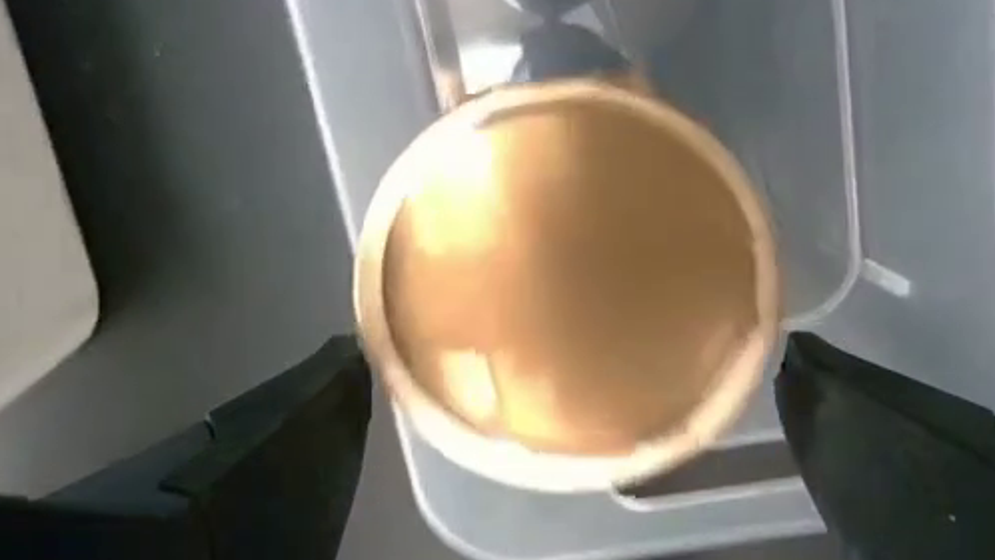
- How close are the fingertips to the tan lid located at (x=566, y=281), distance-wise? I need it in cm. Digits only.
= 2.3
